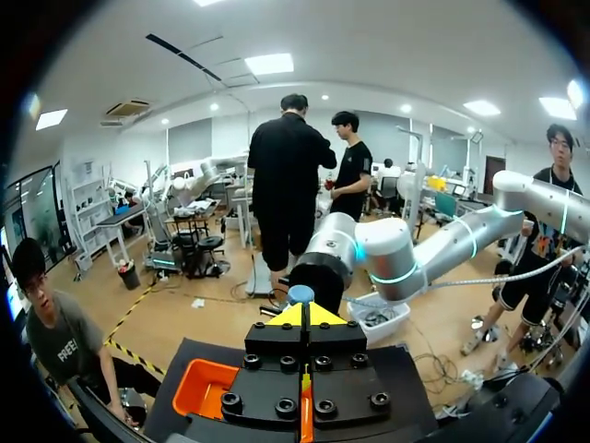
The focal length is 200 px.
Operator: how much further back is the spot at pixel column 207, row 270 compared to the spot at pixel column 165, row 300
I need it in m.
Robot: approx. 0.55 meters
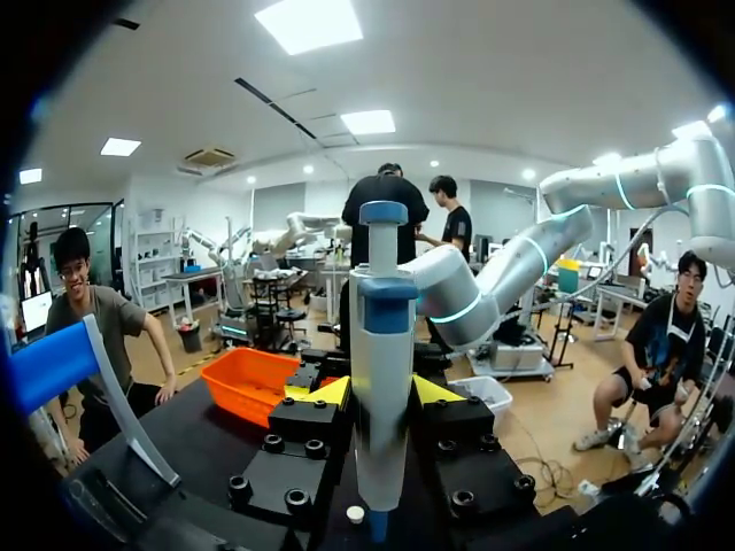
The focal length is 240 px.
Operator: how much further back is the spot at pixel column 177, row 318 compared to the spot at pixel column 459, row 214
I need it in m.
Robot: approx. 1.17 meters
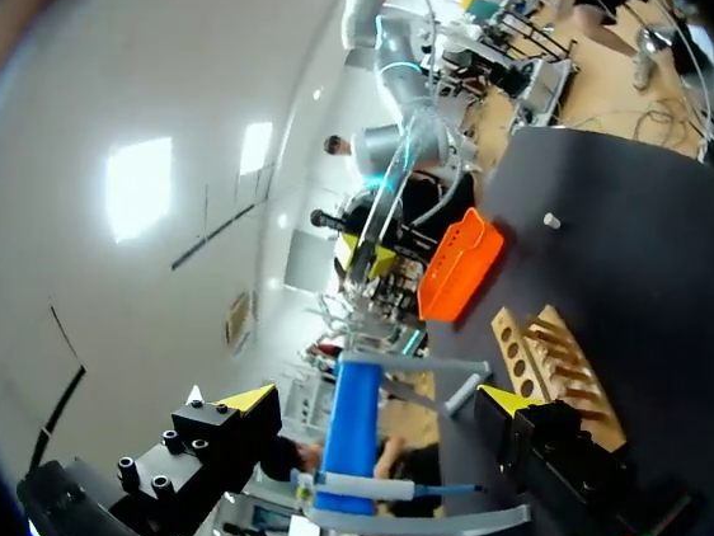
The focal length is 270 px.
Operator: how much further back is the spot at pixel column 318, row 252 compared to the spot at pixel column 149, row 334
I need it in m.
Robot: approx. 3.99 meters
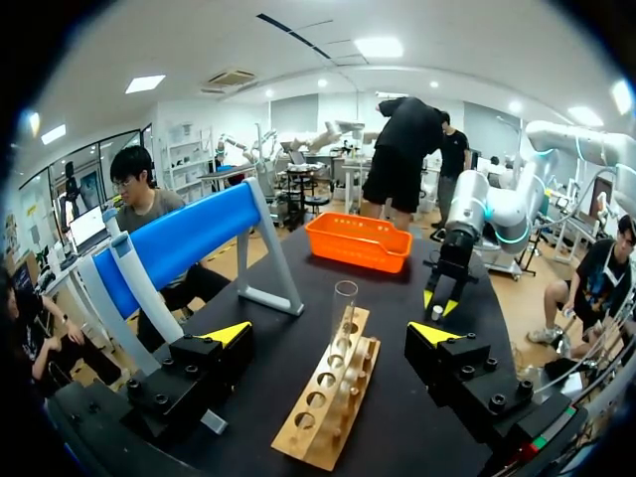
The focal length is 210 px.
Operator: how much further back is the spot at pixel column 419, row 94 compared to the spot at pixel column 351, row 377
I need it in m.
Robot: approx. 3.37 meters
